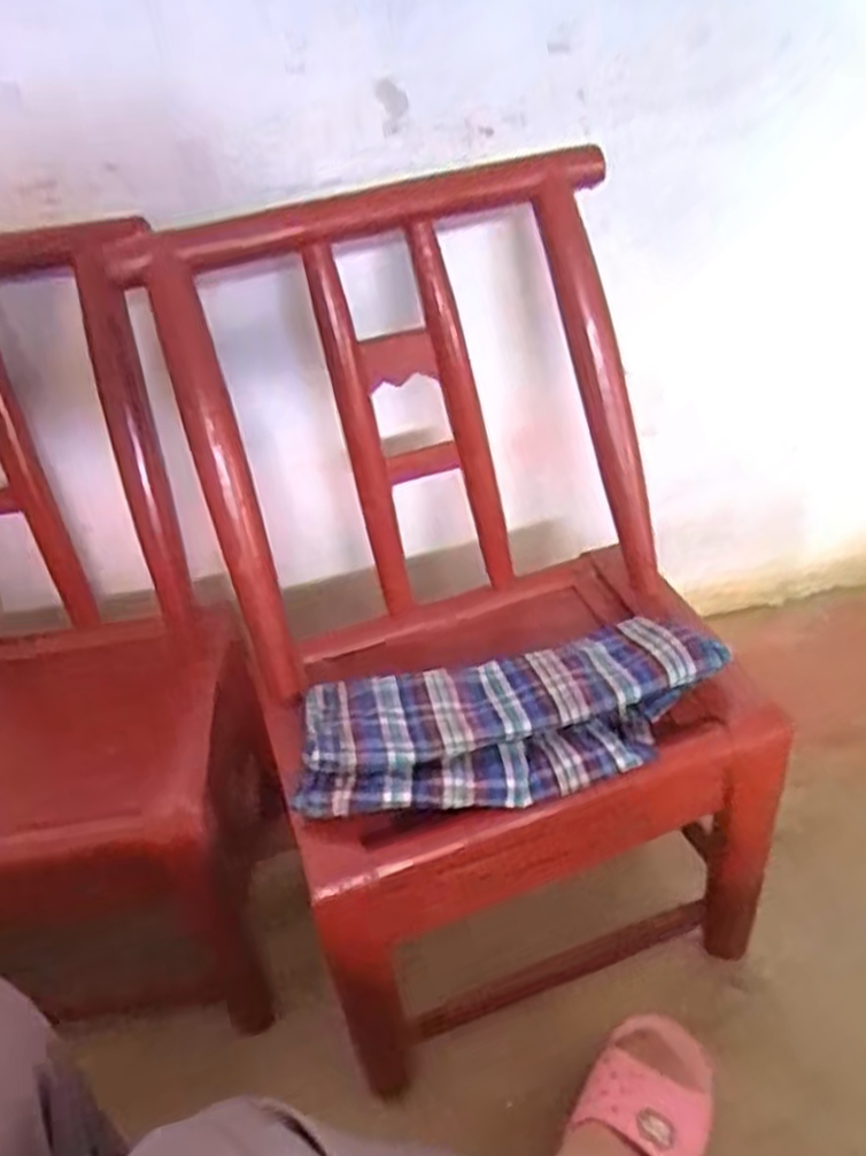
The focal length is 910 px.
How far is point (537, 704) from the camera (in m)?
0.64
